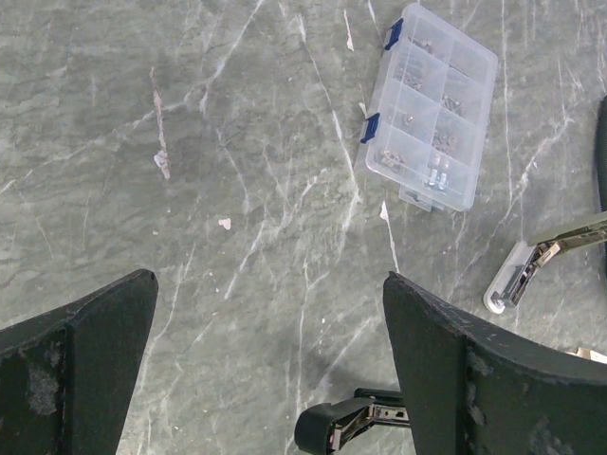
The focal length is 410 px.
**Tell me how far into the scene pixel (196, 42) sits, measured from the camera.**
Roughly 39.0 cm.

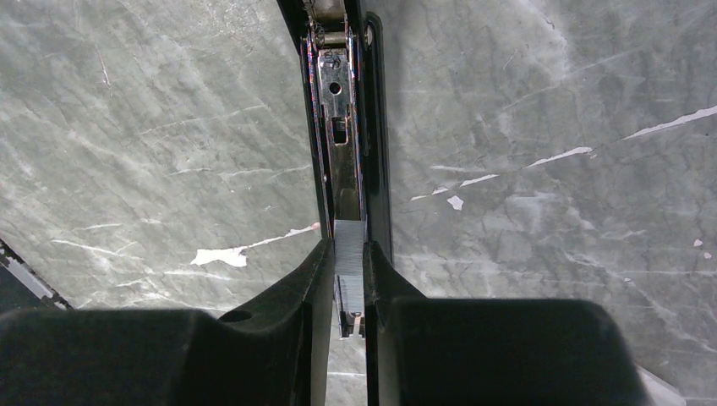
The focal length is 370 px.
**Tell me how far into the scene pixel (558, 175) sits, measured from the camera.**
Roughly 16.7 cm.

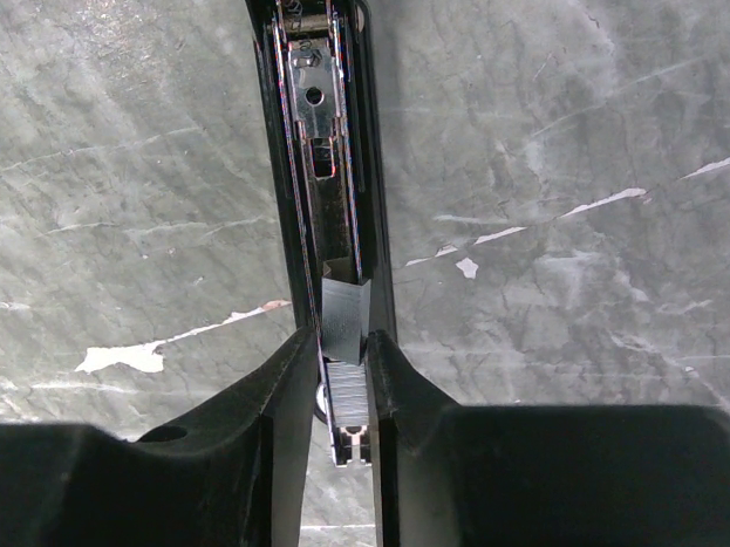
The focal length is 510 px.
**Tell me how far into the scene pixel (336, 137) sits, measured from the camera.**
Roughly 13.0 cm.

